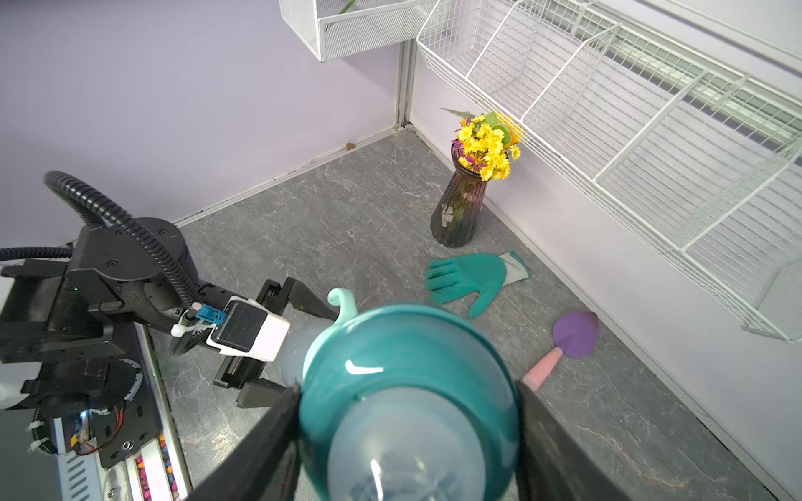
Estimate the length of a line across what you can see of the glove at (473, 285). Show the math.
Actual size ≈ 19.5 cm
Endpoints: (433, 291), (522, 279)
Apparent size = sqrt((522 - 433)^2 + (291 - 279)^2) = 90 px
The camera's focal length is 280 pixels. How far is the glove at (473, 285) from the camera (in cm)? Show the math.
Depth = focal length * actual size / apparent size = 280 * 19.5 / 90 = 60.7 cm
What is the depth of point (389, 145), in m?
0.78
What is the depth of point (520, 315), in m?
0.56
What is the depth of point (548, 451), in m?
0.07
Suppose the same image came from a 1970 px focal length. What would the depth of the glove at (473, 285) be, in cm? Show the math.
Depth = focal length * actual size / apparent size = 1970 * 19.5 / 90 = 426.8 cm
